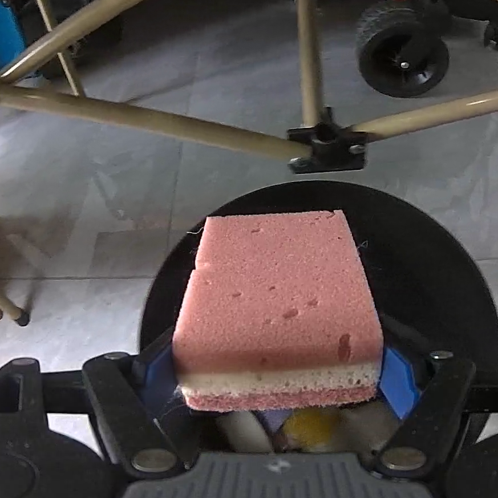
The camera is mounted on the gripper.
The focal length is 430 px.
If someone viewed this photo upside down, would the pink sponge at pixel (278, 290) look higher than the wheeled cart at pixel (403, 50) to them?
yes
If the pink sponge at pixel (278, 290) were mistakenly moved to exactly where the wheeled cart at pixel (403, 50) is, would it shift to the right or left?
right
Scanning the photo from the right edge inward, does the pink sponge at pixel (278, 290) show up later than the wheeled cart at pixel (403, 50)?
yes
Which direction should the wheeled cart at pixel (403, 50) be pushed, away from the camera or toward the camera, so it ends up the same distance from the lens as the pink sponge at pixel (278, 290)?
toward the camera
